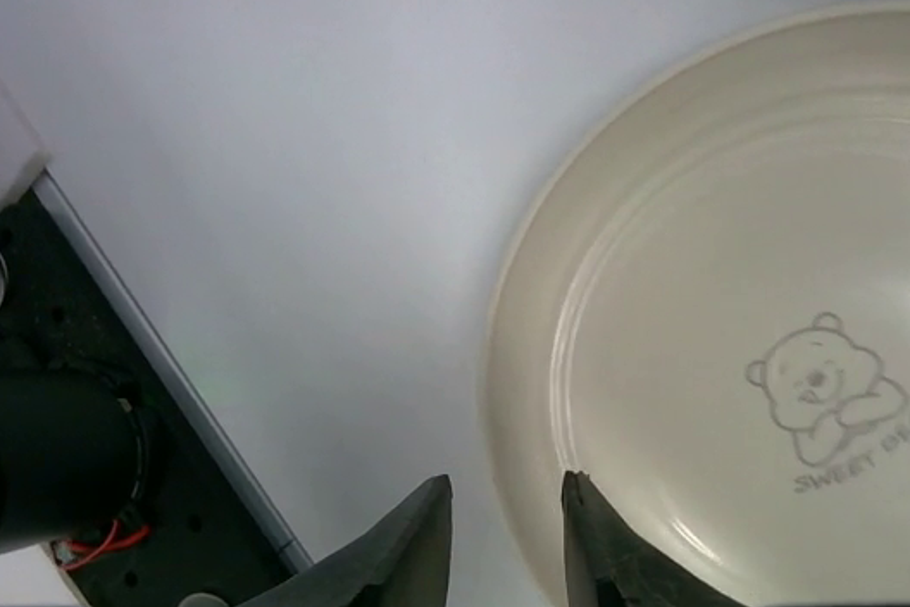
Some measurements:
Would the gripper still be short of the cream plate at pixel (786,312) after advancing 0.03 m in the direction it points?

Yes

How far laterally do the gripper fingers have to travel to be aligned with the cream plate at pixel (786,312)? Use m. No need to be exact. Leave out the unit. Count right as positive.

+0.08

